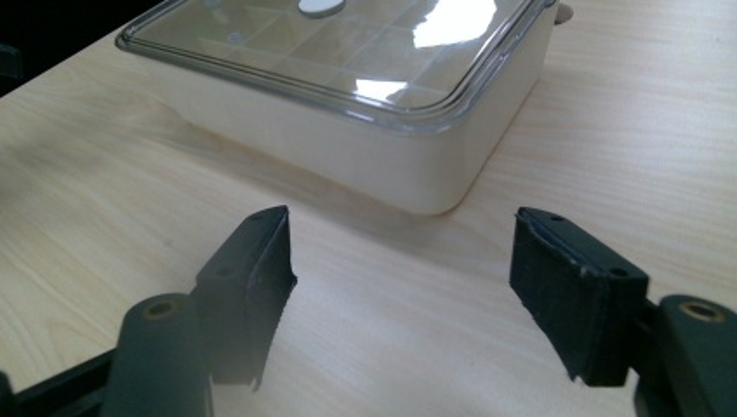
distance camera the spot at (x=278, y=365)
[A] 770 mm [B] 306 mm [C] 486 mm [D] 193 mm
D
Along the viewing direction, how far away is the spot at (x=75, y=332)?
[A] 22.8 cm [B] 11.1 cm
A
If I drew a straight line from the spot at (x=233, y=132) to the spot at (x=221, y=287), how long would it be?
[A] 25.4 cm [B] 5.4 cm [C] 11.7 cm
A
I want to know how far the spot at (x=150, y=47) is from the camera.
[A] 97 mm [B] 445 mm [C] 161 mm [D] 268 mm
D
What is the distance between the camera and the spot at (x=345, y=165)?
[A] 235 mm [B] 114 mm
A
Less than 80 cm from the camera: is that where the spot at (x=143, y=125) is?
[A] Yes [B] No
A
